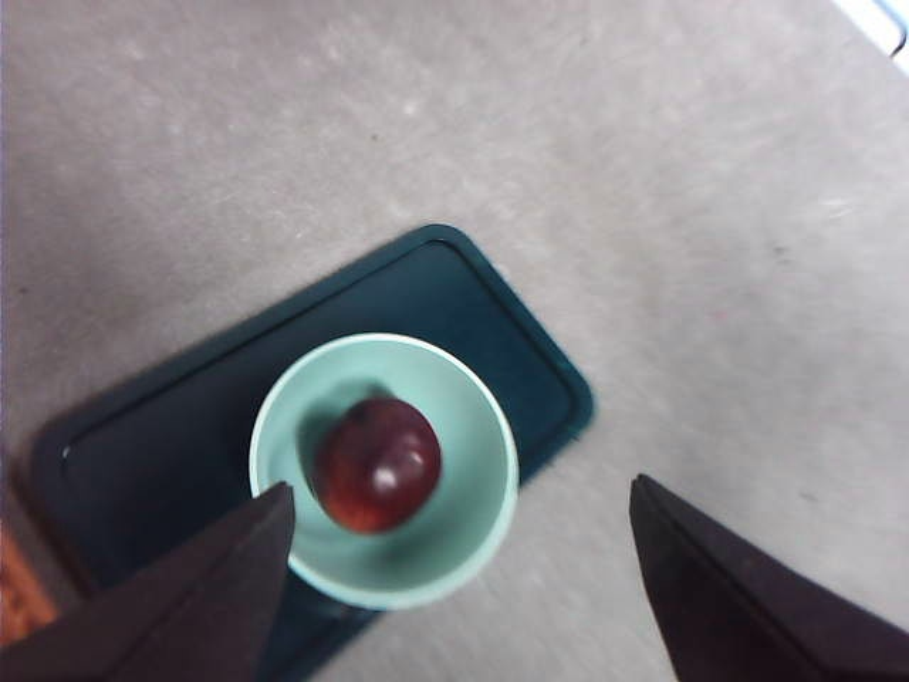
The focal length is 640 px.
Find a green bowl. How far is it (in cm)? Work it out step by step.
Pixel: (482, 512)
Opposite edges: (322, 344), (448, 592)
Apparent size = √((448 - 322)² + (592 - 344)²) = 278 px
Real size ≈ 12.7 cm
Distance from the camera = focal length · real size / apparent size = 640 · 12.7 / 278 = 29.2 cm
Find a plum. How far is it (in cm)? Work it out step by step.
Pixel: (377, 465)
Opposite edges: (328, 515), (425, 418)
Apparent size = √((425 - 328)² + (515 - 418)²) = 137 px
Real size ≈ 6.4 cm
Distance from the camera = focal length · real size / apparent size = 640 · 6.4 / 137 = 29.9 cm
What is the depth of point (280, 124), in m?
0.423
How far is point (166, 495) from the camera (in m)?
0.309
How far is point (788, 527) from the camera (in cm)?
41.5
